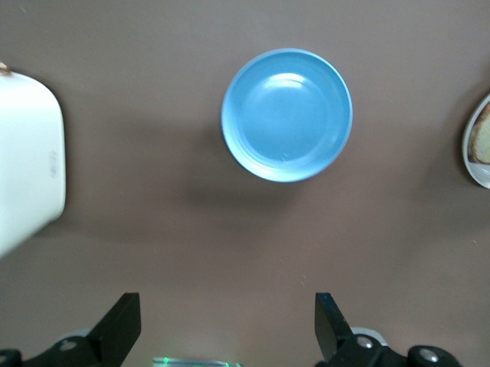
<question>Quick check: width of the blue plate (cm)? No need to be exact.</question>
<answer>20</answer>
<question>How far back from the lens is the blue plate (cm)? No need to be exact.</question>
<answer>47</answer>
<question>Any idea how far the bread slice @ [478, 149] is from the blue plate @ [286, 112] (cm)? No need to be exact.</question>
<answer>32</answer>
